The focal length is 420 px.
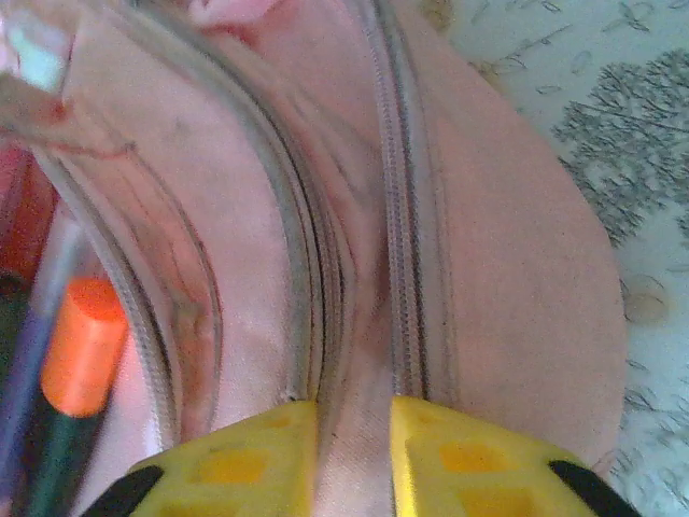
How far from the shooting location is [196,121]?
5.34 inches

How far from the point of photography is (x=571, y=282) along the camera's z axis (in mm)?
116

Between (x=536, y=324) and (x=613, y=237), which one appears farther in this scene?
(x=613, y=237)

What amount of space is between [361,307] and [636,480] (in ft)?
0.340

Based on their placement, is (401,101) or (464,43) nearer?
(401,101)

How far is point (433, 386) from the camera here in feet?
0.309

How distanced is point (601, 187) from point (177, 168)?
0.139 metres

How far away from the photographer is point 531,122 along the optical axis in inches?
5.91

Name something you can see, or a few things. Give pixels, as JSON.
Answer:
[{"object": "purple pen", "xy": [27, 372]}, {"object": "orange-and-black marker", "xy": [78, 350]}]

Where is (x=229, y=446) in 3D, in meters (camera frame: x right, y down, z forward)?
(-0.020, 0.032, 0.071)

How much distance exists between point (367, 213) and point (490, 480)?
78 mm

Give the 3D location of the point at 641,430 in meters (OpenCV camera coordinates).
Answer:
(0.091, 0.054, 0.129)

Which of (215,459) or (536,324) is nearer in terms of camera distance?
(215,459)

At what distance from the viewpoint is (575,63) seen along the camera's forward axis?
14.2 centimetres

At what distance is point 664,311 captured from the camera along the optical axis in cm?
12.7

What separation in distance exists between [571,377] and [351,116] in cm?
9.7

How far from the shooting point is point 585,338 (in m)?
0.112

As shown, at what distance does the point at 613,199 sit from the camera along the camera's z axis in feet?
0.443
